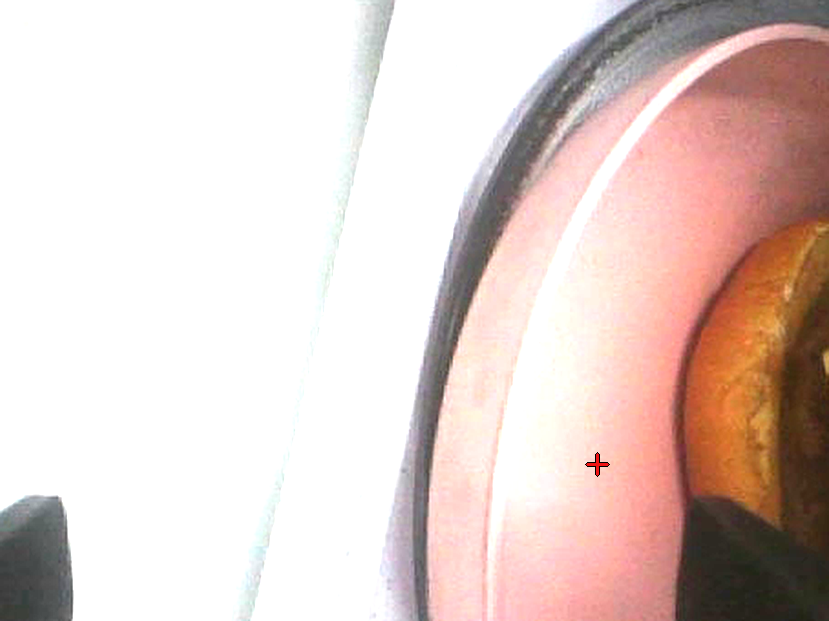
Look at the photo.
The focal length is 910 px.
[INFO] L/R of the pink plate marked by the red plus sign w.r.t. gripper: Right
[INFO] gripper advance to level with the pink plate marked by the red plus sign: 9.0 cm
